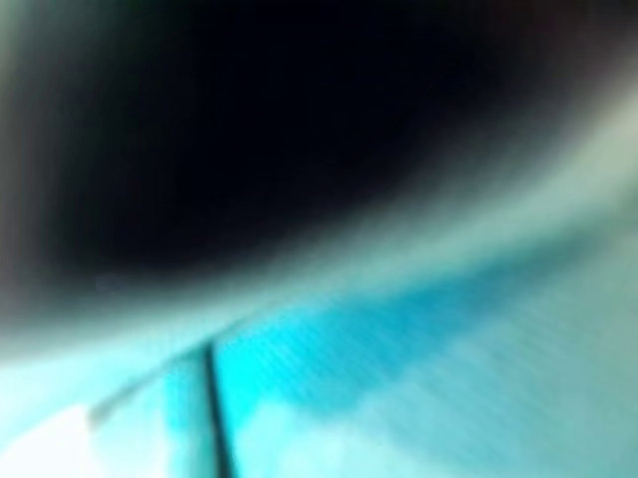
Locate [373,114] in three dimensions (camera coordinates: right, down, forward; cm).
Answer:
(1.6, -3.2, 7.2)

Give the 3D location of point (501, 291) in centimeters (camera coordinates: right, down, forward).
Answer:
(4.8, 0.9, 7.7)

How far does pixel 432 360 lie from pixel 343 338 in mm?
22

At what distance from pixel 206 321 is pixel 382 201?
58 mm

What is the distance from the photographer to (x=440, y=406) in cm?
7.2

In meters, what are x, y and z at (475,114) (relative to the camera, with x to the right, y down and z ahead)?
(0.039, -0.032, 0.072)

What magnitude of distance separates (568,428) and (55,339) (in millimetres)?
134

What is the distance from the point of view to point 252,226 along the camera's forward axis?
8.2cm

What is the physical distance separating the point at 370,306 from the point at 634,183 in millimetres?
65

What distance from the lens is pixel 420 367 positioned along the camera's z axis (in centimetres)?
7.5

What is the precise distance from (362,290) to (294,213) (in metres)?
0.027

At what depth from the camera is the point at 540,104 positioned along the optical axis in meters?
0.071

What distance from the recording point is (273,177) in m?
0.078

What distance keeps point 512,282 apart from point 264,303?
0.206 ft

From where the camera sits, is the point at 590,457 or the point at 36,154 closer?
the point at 590,457

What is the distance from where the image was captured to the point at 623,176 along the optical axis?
0.070 meters

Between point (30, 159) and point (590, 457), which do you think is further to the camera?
point (30, 159)

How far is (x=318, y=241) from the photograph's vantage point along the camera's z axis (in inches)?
3.17

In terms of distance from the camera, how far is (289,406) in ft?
0.263

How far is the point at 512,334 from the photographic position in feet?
0.240
